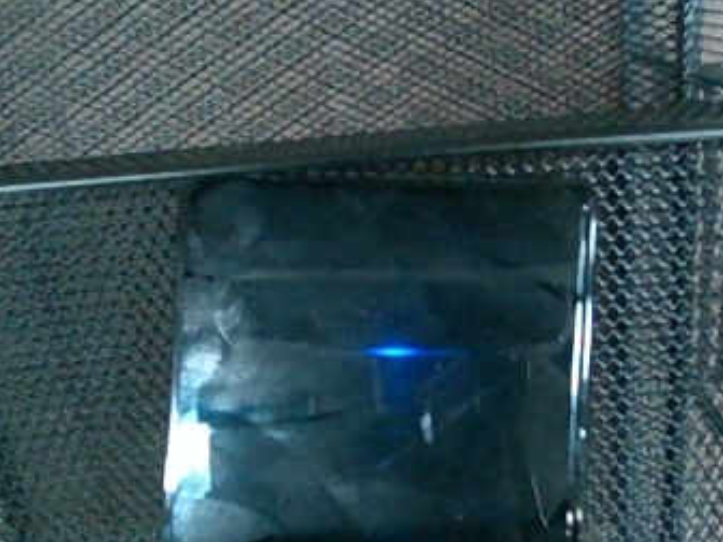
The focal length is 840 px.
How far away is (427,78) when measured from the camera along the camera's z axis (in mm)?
269

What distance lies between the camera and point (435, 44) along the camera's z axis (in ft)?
0.87

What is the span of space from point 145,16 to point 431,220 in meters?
0.16

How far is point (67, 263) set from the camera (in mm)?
289

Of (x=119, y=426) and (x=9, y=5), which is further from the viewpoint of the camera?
(x=119, y=426)

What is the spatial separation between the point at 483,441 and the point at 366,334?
27mm

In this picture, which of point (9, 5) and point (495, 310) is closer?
point (495, 310)

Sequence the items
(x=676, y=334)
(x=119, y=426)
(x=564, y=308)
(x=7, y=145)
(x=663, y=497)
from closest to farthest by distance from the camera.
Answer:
(x=564, y=308) → (x=676, y=334) → (x=663, y=497) → (x=7, y=145) → (x=119, y=426)

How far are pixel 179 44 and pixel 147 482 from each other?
0.519 feet

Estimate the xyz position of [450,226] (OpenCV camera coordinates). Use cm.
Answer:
(1.5, -0.8, 14.2)

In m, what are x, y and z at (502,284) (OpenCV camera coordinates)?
(0.024, 0.002, 0.141)

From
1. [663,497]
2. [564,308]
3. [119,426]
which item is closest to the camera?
[564,308]

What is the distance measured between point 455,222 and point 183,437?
2.33 inches

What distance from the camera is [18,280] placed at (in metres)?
0.29

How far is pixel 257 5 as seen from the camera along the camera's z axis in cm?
26.4

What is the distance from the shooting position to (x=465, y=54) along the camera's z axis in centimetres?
26.6

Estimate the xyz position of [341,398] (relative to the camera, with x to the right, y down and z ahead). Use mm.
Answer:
(-3, 22, 143)

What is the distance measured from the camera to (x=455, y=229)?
14.2 centimetres

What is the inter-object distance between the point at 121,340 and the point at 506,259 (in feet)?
0.62

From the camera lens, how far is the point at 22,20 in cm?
26.8

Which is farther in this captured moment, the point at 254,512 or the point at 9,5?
the point at 9,5

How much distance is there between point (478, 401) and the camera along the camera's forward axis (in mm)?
142

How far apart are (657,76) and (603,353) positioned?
0.336 feet
